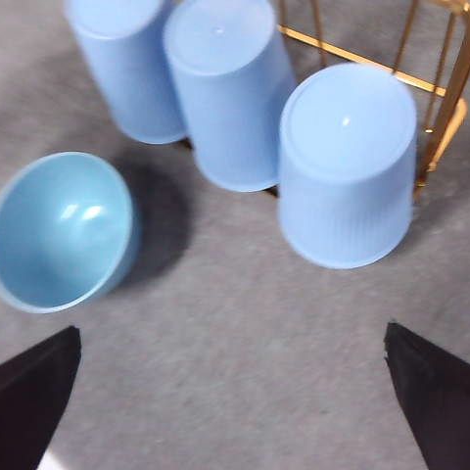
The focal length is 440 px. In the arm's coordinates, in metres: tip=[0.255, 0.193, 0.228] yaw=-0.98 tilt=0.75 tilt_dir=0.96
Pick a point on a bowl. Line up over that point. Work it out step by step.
Bowl: pixel (60, 230)
Where the gripper would land: (324, 364)
Offset right in the image ≈ -0.209 m
Offset up in the image ≈ 0.107 m
Image right, in the arm's axes = (cos(yaw), sin(yaw)) = (cos(-0.98), sin(-0.98)) = (0.557, -0.830)
Image up, in the arm's axes = (-sin(yaw), cos(yaw)) = (0.830, 0.557)
Move = offset right × image right + offset up × image up = -0.209 × (0.557, -0.830) + 0.107 × (0.830, 0.557) = (-0.028, 0.233) m
Target = tip + move = (0.255, 0.193) + (-0.028, 0.233) = (0.227, 0.426) m
Length of the move = √((-0.028)² + 0.233²) = 0.235 m
Lined up to begin with (within 0.02 m)? 0.235 ≥ 0.02, so no
